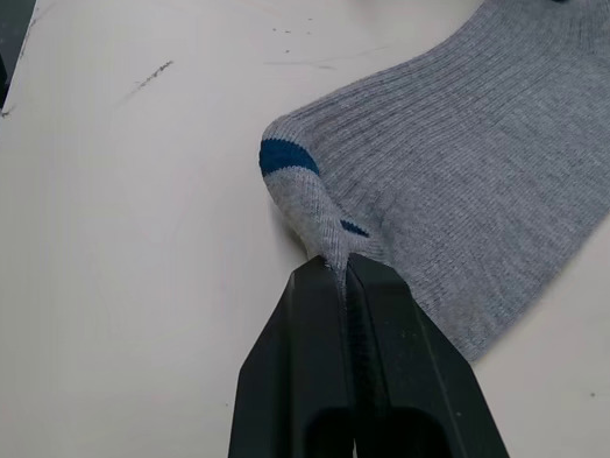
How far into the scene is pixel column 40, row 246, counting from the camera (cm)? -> approximately 10.7 centimeters
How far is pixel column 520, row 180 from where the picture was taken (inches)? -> approximately 4.9 inches
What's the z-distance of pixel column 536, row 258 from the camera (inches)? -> approximately 4.4 inches
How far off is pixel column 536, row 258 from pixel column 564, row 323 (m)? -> approximately 0.016 meters
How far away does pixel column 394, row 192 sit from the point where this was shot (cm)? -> approximately 11.5 centimeters
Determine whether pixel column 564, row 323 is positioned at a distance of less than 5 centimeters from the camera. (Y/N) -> N
